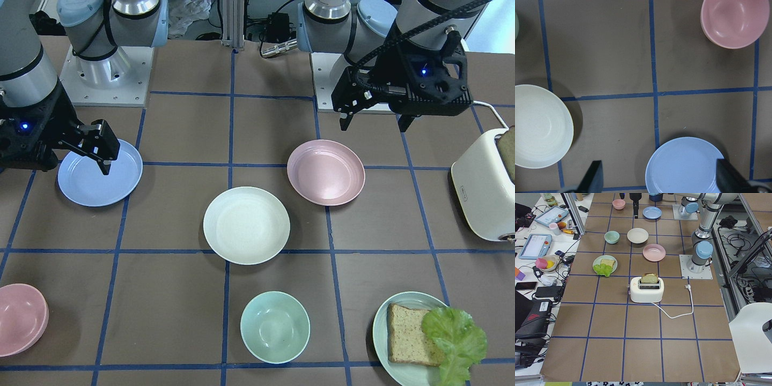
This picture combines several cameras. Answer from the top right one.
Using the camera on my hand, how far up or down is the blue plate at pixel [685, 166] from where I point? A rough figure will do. 0.15m down.
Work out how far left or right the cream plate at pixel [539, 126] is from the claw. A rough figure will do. 0.26m left.
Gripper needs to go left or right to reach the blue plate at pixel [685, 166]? Right.
